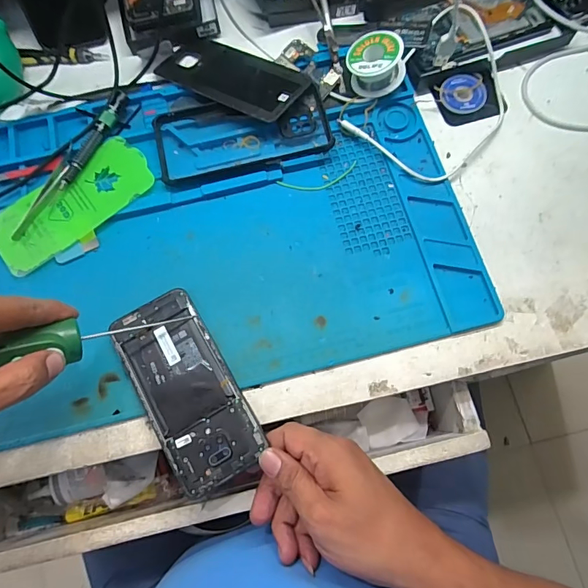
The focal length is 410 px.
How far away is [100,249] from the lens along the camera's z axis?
390 millimetres

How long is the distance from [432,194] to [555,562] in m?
1.010

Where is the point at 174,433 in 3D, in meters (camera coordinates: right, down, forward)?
(-0.097, 0.113, 0.331)

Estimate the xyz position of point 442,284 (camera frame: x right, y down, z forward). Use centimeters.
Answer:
(13.4, -0.9, 37.6)

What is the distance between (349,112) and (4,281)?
0.369 m

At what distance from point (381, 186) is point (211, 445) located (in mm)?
284

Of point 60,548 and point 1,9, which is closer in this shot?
point 60,548

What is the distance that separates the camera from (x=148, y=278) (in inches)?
15.28

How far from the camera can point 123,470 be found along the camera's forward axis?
382 mm

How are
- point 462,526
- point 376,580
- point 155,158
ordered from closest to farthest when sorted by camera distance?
1. point 376,580
2. point 155,158
3. point 462,526

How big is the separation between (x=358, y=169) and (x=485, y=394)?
2.881 feet

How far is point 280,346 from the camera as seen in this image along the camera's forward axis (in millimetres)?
363

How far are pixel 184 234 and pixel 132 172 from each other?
7.9cm

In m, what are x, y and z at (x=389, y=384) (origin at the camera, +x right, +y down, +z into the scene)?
(0.082, 0.077, 0.353)

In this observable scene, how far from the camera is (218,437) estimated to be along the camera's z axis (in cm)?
32.9

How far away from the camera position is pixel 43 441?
34.4 cm

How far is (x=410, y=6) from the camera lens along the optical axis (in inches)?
18.25

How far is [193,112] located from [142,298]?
0.647 feet

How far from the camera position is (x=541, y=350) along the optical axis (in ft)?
1.184

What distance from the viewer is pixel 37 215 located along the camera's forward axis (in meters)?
0.392

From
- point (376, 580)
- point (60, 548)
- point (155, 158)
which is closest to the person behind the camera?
point (376, 580)

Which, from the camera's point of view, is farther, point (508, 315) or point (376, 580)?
point (508, 315)

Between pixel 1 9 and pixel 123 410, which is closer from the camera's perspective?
pixel 123 410
